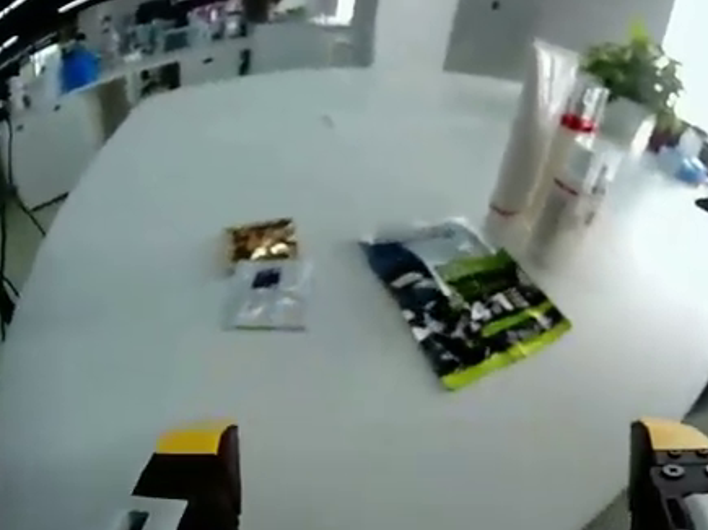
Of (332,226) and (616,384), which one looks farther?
(332,226)

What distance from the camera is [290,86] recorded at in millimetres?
751

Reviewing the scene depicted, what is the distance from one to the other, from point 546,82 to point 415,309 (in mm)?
200

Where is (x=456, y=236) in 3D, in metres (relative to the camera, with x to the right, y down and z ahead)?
(0.092, -0.026, 0.301)

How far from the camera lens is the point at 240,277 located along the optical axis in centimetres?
26.3

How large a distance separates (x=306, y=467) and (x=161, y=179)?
39.1 centimetres

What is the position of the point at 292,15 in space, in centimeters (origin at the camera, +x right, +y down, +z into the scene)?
(-90.4, -295.0, 330.1)

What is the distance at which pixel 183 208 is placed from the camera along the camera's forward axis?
0.339 m

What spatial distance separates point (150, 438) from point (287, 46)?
127.9 centimetres

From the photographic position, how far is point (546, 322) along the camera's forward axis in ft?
0.739

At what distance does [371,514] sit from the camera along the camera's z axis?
0.452 feet

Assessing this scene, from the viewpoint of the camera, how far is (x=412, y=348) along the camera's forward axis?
214mm

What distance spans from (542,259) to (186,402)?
0.301 meters

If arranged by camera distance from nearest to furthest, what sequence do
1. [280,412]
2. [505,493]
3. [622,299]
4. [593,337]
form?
[505,493]
[280,412]
[593,337]
[622,299]

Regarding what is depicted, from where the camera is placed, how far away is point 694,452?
0.155 feet

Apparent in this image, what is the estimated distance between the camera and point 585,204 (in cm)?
23.5

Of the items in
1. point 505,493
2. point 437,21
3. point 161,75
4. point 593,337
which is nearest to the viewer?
point 505,493

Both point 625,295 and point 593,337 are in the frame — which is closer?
point 593,337

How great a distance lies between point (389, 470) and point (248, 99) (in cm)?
73.9

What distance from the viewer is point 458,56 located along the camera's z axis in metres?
2.794

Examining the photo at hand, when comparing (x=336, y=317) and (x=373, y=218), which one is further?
(x=373, y=218)

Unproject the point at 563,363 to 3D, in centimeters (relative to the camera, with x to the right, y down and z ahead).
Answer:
(14.4, 6.9, 20.1)

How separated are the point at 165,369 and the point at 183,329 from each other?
3.4 centimetres
